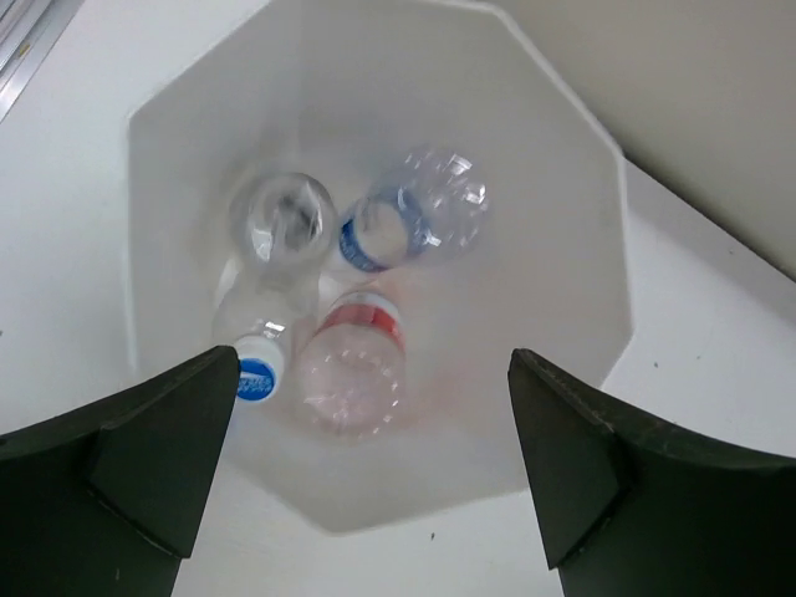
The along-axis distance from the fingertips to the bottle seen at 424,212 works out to 6 in.
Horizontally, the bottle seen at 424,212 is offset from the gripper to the right.
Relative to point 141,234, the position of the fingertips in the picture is lower.
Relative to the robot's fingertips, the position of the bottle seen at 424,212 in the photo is higher.
